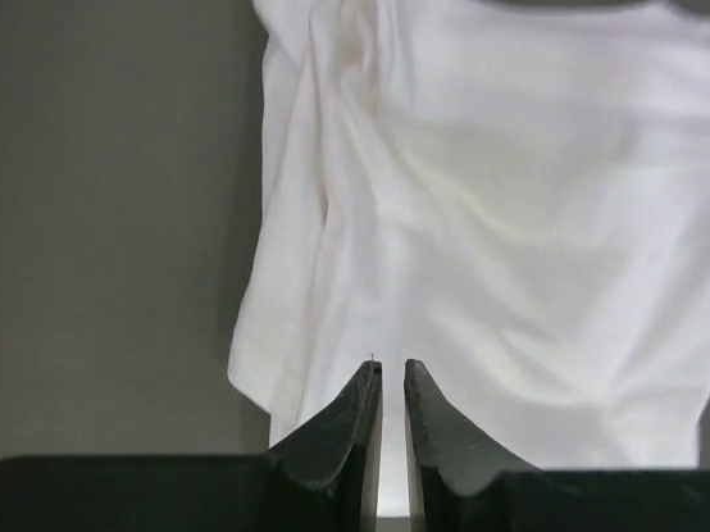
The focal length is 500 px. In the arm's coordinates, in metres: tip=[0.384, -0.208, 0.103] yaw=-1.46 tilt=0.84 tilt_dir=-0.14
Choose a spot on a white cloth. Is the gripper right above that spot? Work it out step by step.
White cloth: at (514, 198)
Where the gripper would land: (359, 349)
Offset right in the image ≈ 0.066 m
Offset up in the image ≈ 0.061 m
Image right, in the arm's axes = (cos(yaw), sin(yaw)) = (cos(-1.46), sin(-1.46)) = (0.111, -0.994)
Image up, in the arm's axes = (-sin(yaw), cos(yaw)) = (0.994, 0.111)
Move = offset right * image right + offset up * image up = 0.066 * (0.111, -0.994) + 0.061 * (0.994, 0.111) = (0.068, -0.059) m
Goal = tip + move = (0.384, -0.208) + (0.068, -0.059) = (0.452, -0.267) m
Distance to move = sqrt(0.068^2 + (-0.059)^2) = 0.090 m
Lined up (within 0.02 m)? 0.090 >= 0.02, so no
